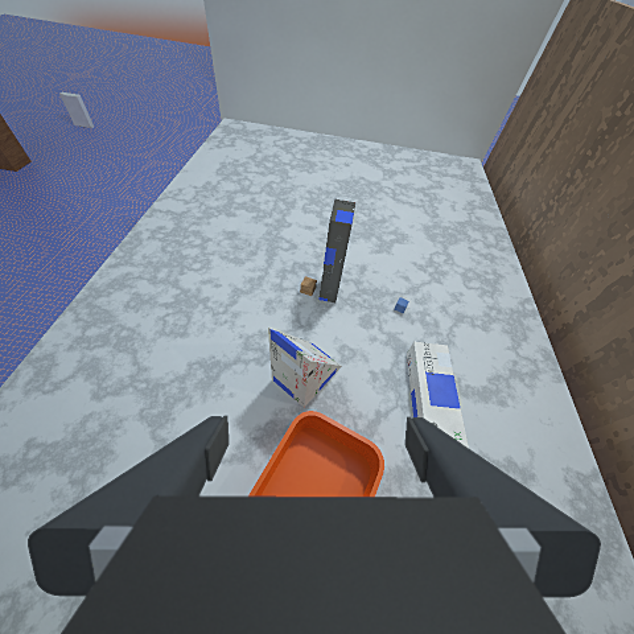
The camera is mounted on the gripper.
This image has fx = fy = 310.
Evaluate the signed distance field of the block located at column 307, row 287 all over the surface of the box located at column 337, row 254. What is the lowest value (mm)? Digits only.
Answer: 11
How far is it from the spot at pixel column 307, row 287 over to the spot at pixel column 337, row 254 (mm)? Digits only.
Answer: 118
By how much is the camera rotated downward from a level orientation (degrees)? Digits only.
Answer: 53
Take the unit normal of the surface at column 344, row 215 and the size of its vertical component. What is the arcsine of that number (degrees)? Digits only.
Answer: 89
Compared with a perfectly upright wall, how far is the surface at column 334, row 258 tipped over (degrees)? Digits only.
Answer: 0
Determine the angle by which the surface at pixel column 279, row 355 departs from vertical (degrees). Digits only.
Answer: 0
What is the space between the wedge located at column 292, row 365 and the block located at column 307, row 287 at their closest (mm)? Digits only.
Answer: 113
